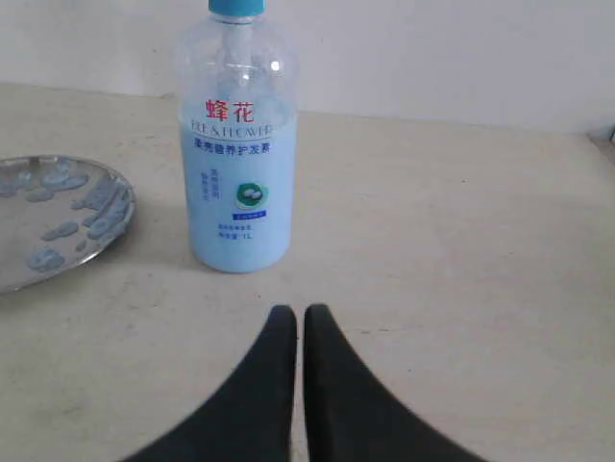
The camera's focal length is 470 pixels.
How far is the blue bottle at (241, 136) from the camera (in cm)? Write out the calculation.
Actual span ≈ 8.2 cm
Edge pixels: (180, 136), (295, 136)
Apparent span = 295 − 180 = 115 px
Distance from the camera = focal length × actual span ÷ apparent span = 470 × 8.2 ÷ 115 = 33.5 cm
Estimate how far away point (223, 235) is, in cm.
36.7
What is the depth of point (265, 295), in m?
0.374
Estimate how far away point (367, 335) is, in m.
0.347
